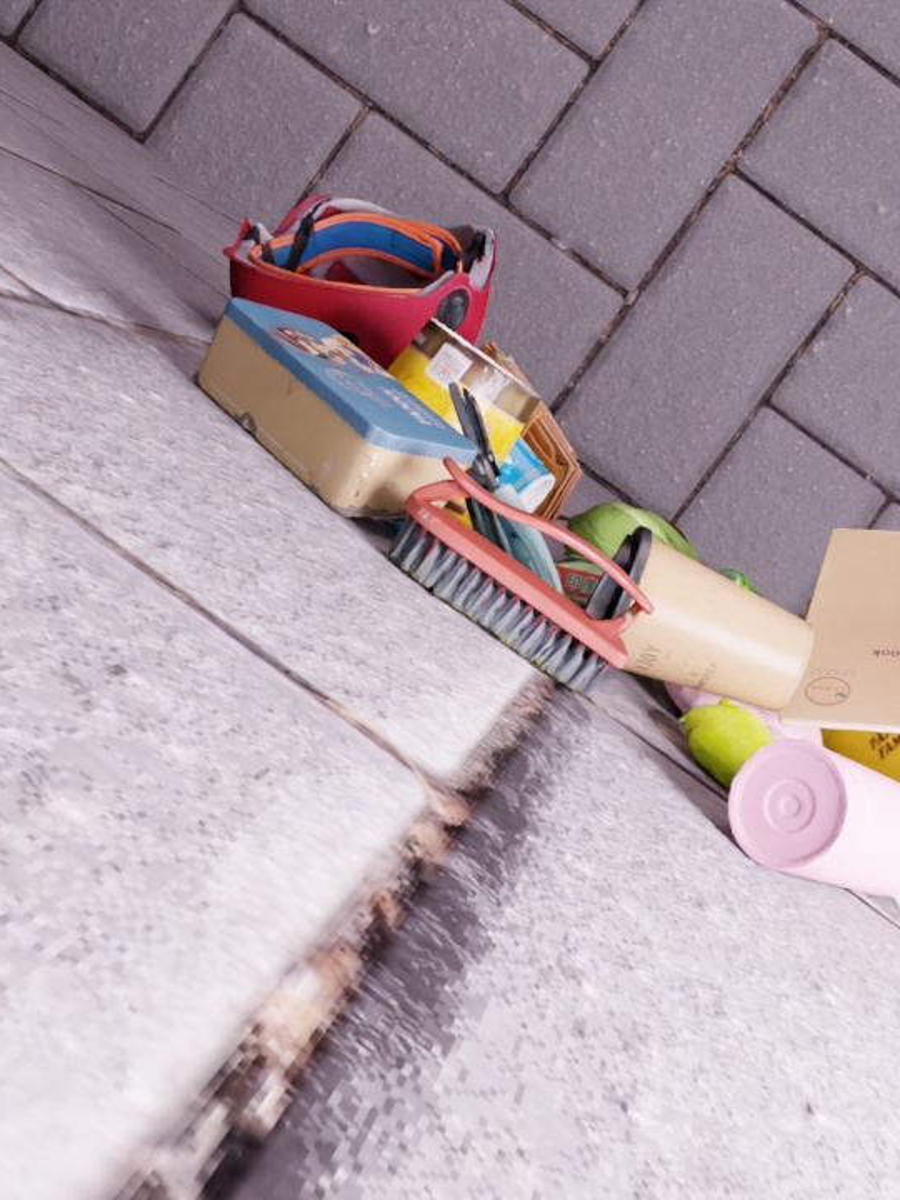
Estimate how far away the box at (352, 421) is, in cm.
89.7
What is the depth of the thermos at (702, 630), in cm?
94.8
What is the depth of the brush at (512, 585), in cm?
83.4
